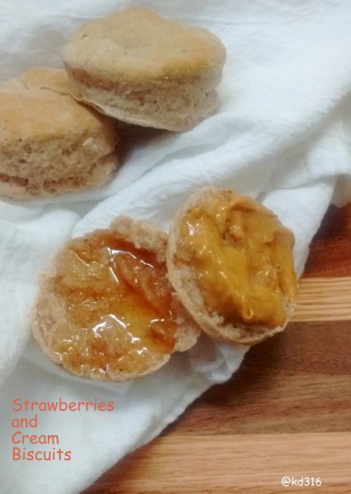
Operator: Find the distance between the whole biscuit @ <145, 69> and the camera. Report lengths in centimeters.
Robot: approximately 36.9 cm
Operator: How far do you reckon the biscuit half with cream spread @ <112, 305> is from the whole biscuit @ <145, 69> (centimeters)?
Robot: approximately 9.3 cm
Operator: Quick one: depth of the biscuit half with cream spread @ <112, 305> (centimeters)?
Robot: approximately 37.0 cm
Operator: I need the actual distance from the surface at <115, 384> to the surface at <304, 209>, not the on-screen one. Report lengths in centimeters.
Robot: approximately 11.0 cm
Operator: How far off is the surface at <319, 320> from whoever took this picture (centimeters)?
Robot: approximately 39.4 cm
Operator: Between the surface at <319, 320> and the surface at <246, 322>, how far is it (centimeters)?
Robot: approximately 4.6 cm
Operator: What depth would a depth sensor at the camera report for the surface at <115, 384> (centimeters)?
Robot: approximately 36.9 cm
